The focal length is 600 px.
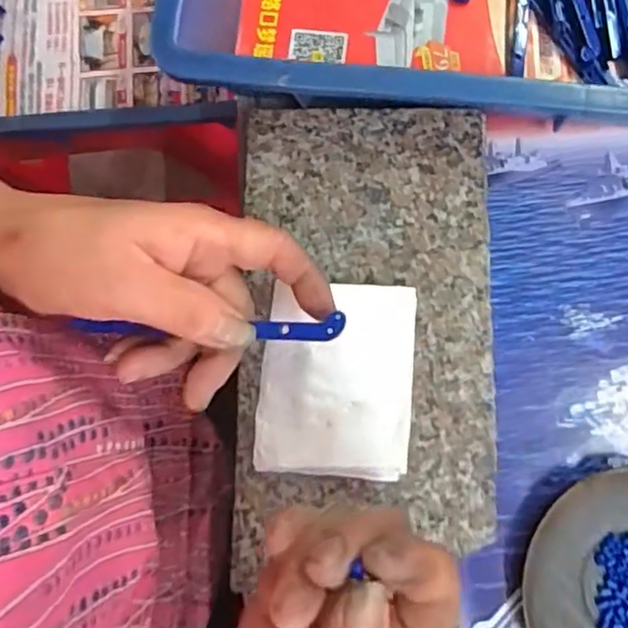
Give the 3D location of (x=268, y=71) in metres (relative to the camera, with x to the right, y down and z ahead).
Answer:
(-0.021, -0.119, 0.283)

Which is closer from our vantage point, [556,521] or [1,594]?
[1,594]

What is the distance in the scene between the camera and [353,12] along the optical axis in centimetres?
34.7

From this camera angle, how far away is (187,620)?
45.1 cm

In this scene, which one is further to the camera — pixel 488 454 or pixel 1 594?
pixel 488 454

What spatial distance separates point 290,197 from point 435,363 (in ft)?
0.390

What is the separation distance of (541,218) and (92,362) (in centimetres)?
25.2

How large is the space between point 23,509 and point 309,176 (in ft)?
0.619

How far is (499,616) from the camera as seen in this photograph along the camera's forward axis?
1.135ft

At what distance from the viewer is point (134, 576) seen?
1.123 feet

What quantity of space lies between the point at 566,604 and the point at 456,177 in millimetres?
225

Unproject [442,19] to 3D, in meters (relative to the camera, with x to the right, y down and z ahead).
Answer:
(0.079, -0.182, 0.338)

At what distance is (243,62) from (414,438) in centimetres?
20.7

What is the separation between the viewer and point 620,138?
325 millimetres

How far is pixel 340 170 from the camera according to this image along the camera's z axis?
0.332m

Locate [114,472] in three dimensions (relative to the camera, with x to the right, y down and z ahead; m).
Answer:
(-0.088, 0.067, 0.334)

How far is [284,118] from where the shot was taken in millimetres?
335

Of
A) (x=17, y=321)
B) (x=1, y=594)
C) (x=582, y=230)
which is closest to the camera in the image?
(x=1, y=594)

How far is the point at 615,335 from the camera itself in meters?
0.332

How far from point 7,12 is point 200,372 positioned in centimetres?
47.2

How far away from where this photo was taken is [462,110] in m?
0.318

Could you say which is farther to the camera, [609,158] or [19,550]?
[609,158]

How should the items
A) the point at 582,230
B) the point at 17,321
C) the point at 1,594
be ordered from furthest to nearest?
the point at 582,230
the point at 17,321
the point at 1,594
